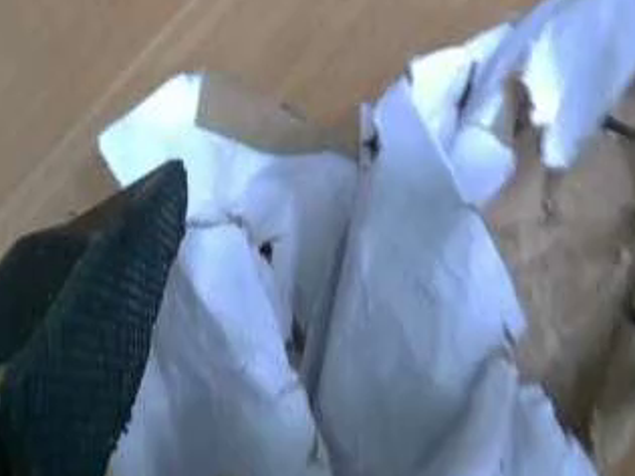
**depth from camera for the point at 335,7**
21.8 cm.

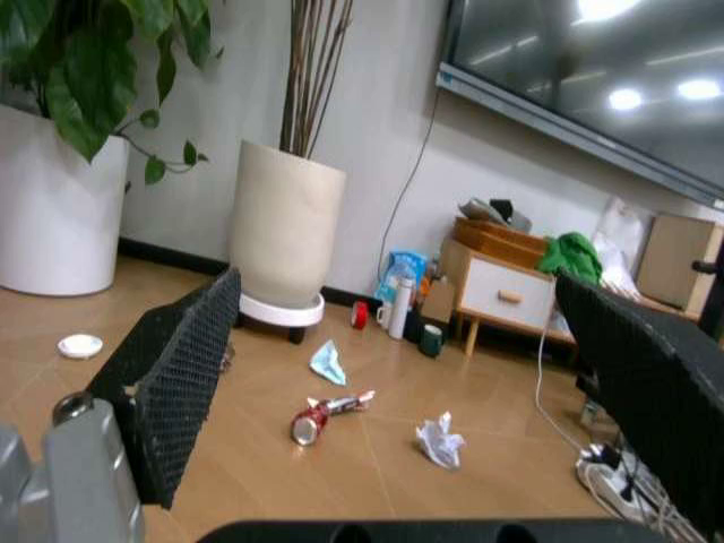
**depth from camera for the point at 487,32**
175.3 cm.

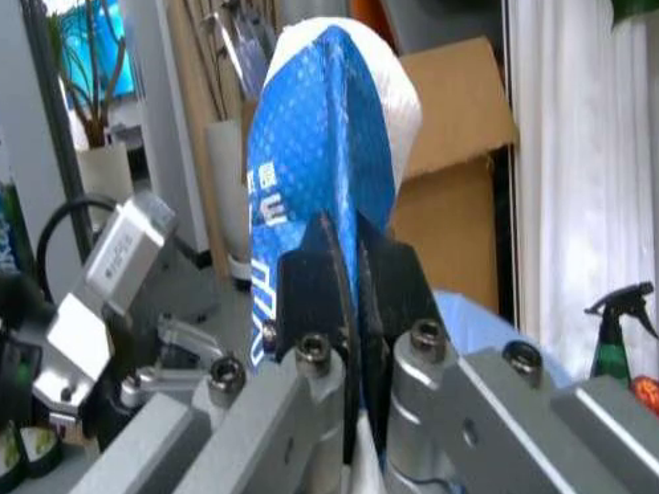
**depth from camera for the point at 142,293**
20.9 cm.

